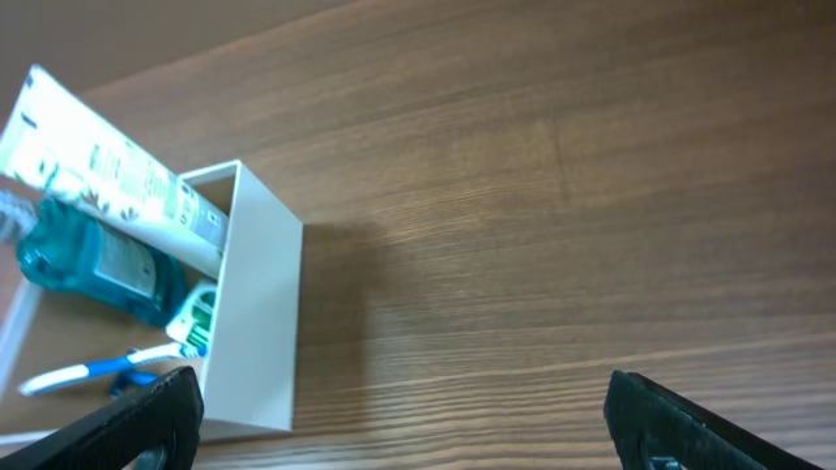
Advance the TCP 0.4 m along its approach direction: would it remain short of the blue mouthwash bottle? True or false?
false
Right or left: which way to slide the gripper toward the blue mouthwash bottle?
left
